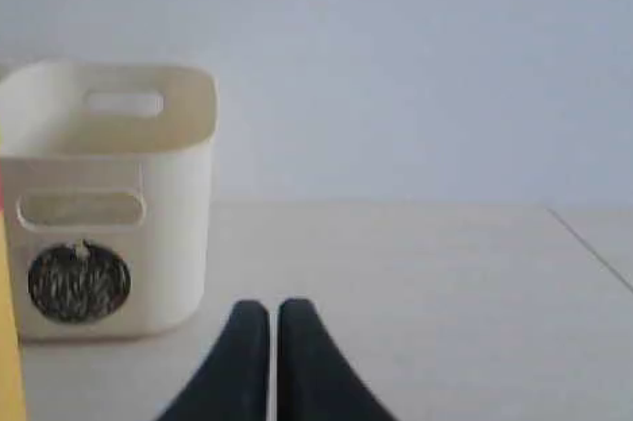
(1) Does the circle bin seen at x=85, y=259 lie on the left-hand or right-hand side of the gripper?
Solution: Left.
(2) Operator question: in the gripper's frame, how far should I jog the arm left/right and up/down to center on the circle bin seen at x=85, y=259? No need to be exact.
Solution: Move 13cm left and 14cm down.
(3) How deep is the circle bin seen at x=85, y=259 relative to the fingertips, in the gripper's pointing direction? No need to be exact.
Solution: Still 30cm.
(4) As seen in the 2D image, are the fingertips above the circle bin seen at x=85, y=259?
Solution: No.
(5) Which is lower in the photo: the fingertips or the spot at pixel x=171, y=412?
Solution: In the photo, the spot at pixel x=171, y=412 appears lower than the fingertips.
